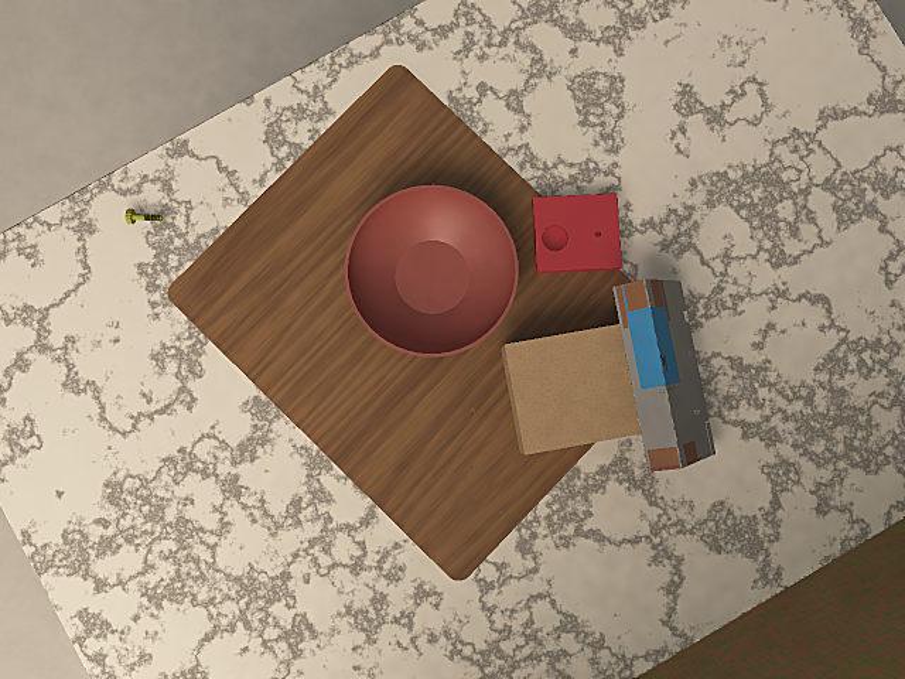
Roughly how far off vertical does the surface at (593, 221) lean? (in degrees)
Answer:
90
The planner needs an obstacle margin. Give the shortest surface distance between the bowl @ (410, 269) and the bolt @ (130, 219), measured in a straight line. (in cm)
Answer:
18
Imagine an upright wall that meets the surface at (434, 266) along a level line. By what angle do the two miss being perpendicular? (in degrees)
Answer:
0
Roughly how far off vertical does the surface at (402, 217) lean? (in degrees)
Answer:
50
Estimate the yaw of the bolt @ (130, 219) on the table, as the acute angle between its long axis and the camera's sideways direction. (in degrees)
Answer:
3
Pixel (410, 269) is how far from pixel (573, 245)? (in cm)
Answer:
15
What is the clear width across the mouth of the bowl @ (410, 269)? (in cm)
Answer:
15
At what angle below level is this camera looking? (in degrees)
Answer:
85
